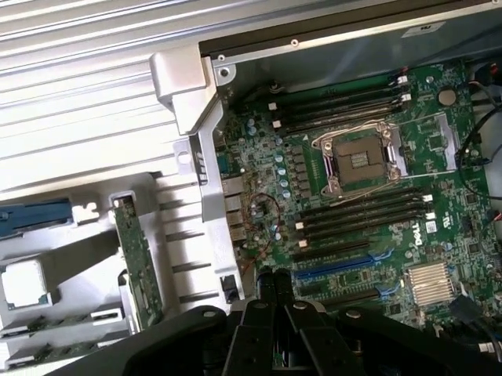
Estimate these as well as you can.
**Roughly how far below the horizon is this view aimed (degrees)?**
Roughly 88°.

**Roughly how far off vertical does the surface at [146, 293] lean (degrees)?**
Roughly 0°.

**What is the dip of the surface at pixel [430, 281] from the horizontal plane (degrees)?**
Roughly 3°.

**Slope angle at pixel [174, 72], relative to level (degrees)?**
Roughly 6°.

